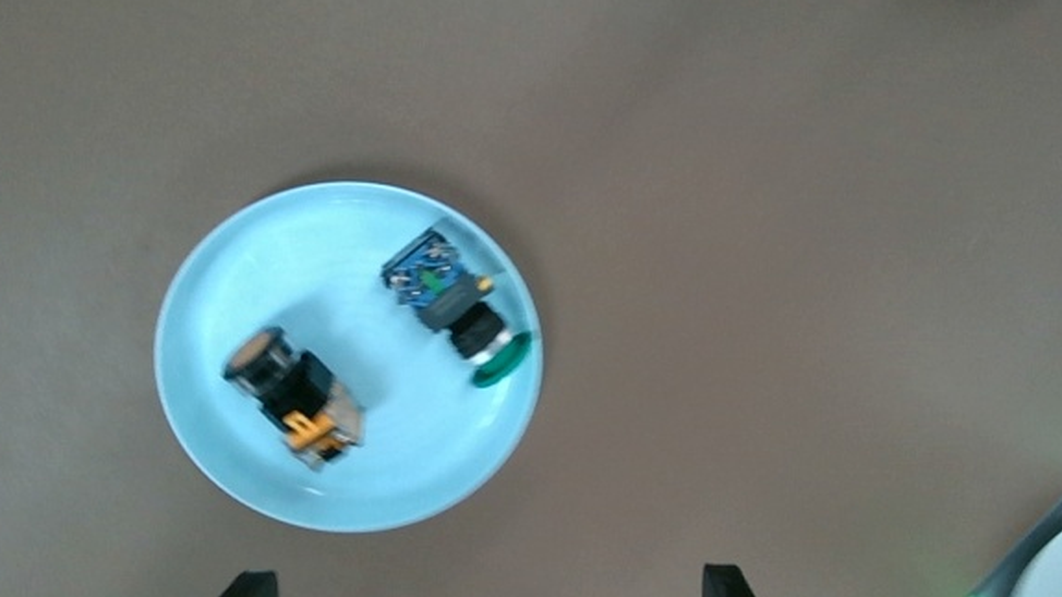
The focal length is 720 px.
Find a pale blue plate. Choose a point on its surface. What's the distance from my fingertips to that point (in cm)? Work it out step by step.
Where the fingertips would meet: at (494, 582), depth ≈ 16.4 cm
Pale blue plate: at (346, 353), depth ≈ 36.8 cm
Ahead = object depth - fingertip depth = 36.8 - 16.4 = 20.4 cm
Right of the fingertips ≈ -8.9 cm
Down from the fingertips ≈ -4.0 cm
Distance = sqrt(ahead^2 + right^2 + down^2) = sqrt(20.4^2 + (-8.9)^2 + (-4.0)^2) = 22.6 cm
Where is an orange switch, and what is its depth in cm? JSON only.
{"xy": [292, 396], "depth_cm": 33.3}
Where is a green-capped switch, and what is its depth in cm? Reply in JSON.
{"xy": [453, 305], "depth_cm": 34.2}
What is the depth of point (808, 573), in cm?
47.4
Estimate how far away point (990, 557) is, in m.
0.504
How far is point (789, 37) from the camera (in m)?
0.368
